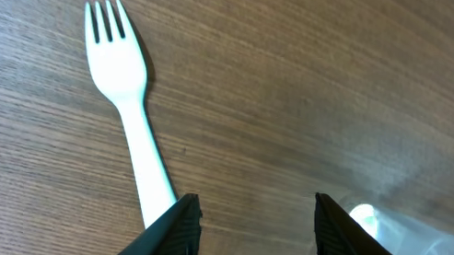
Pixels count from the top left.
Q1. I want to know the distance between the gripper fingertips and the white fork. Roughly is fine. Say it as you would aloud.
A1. twelve centimetres

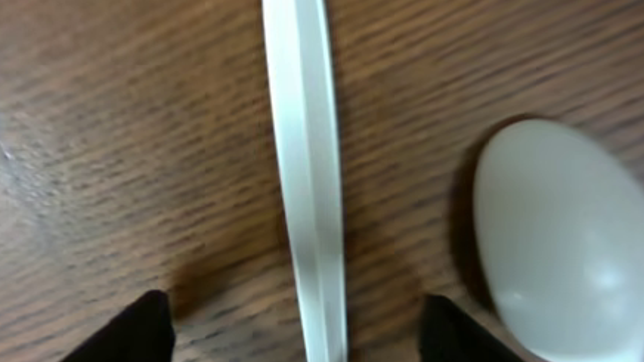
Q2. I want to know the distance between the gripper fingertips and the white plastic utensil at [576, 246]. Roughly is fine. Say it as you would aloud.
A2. six centimetres

